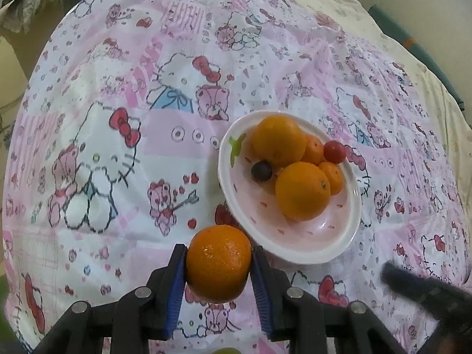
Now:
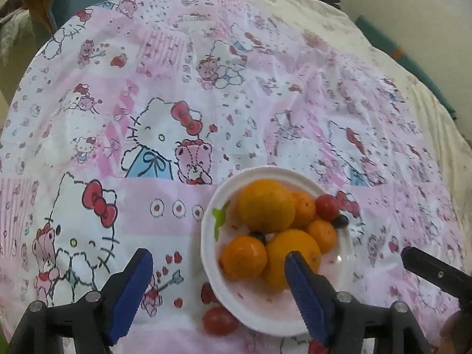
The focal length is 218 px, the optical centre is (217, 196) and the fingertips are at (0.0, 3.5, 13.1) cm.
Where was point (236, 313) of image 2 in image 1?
[252, 234]
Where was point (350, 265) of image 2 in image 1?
[358, 212]
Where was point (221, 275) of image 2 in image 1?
[236, 197]
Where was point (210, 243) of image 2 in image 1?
[227, 167]
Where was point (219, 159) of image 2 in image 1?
[236, 102]
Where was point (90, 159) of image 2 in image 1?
[119, 92]
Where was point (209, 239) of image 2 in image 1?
[225, 162]
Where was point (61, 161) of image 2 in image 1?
[90, 93]
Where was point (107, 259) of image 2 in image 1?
[127, 174]
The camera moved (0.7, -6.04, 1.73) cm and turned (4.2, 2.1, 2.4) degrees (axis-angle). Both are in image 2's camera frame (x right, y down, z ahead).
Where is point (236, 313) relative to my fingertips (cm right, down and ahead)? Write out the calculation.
Same point in image 1: (252, 234)
Lens distortion: too large to triangulate
Depth by eye ≈ 17.4 cm
Right of the camera ≈ 1.7 cm
Down from the camera ≈ 10.4 cm
Offset = (right, down, depth) - fingertips = (1.7, 10.4, 17.4) - (0.0, 3.5, 13.1) = (1.7, 6.9, 4.3) cm
Between the fingers? no
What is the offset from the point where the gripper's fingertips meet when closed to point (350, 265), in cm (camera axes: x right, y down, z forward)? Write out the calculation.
Same point in image 1: (358, 212)
Lens distortion: too large to triangulate
Depth by eye ≈ 22.7 cm
Right of the camera ≈ 16.8 cm
Down from the camera ≈ 8.7 cm
Offset = (right, down, depth) - fingertips = (16.8, 8.7, 22.7) - (0.0, 3.5, 13.1) = (16.8, 5.2, 9.6) cm
Between the fingers? no
